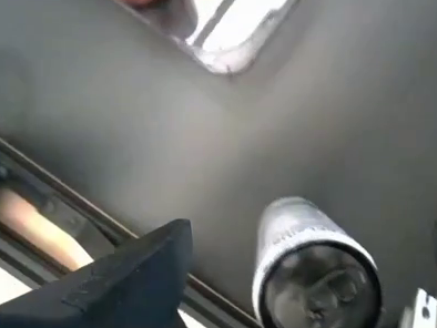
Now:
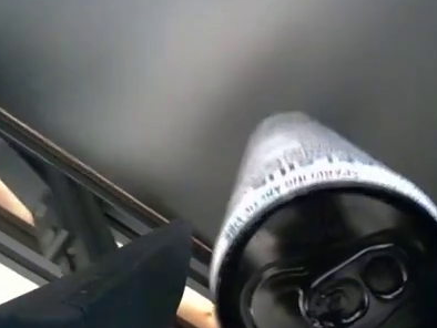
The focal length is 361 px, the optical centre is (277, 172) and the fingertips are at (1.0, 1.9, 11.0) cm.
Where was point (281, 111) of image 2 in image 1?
[284, 196]
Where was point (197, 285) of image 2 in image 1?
out of view
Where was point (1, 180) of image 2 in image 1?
[85, 249]
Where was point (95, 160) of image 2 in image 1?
[146, 233]
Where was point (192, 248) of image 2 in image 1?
[220, 303]
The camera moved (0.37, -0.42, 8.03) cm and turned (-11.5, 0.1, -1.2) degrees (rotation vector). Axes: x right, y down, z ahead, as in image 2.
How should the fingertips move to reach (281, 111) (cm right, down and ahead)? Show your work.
In image 1: (284, 196)
Lens distortion: small, but the point shifts too little to triangulate reliably
Depth by eye ≈ 22.4 cm
Right of the camera = (x − centre x) × depth / focal length = (281 − 277) × 22.4 / 361 = 0.2 cm
Down from the camera = (y − centre y) × depth / focal length = (111 − 172) × 22.4 / 361 = -3.8 cm
Offset = (right, down, depth) − fingertips = (0.2, -3.8, 22.4) − (1.0, 1.9, 11.0) = (-0.8, -5.7, 11.4) cm
Between the fingers? no
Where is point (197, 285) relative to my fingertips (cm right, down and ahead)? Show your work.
In image 1: out of view, so can't triangulate
Depth by eye ≈ 23.7 cm
Right of the camera = (x − centre x) × depth / focal length = (197 − 277) × 23.7 / 361 = -5.3 cm
Down from the camera = (y − centre y) × depth / focal length = (285 − 172) × 23.7 / 361 = 7.4 cm
Offset = (right, down, depth) − fingertips = (-5.3, 7.4, 23.7) − (1.0, 1.9, 11.0) = (-6.3, 5.5, 12.7) cm
Between the fingers? no
